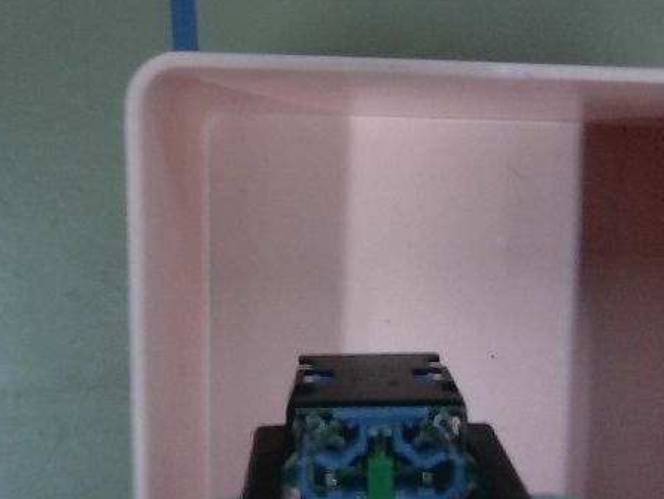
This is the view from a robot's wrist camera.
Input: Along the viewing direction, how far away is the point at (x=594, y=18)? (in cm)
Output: 28.1 centimetres, roughly.
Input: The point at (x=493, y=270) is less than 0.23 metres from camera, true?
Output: no
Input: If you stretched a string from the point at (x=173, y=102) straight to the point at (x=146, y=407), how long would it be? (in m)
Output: Close to 0.091 metres.
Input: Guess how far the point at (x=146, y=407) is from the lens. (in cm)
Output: 19.1 centimetres from the camera.
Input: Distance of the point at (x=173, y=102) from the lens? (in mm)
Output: Around 211 millimetres.
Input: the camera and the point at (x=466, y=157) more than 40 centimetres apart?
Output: no
